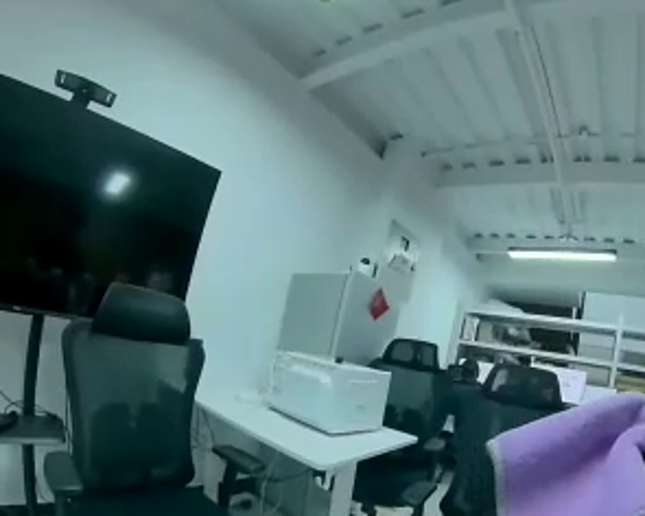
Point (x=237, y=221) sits 2.761 m from the camera.
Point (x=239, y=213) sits 2.787 m from the camera.
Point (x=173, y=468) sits 1.378 m from the camera.
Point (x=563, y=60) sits 2.152 m from the camera.
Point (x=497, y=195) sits 4.404 m from the camera.
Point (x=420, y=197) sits 4.284 m from the camera.
